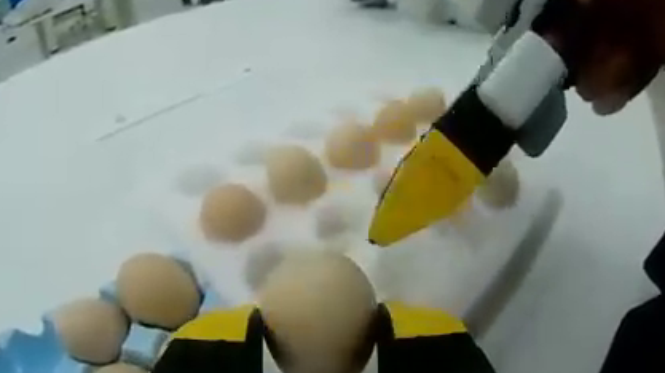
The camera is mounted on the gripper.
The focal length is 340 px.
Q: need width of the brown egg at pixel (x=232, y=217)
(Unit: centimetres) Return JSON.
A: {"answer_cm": 4}
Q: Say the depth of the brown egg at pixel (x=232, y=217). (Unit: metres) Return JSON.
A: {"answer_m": 0.20}
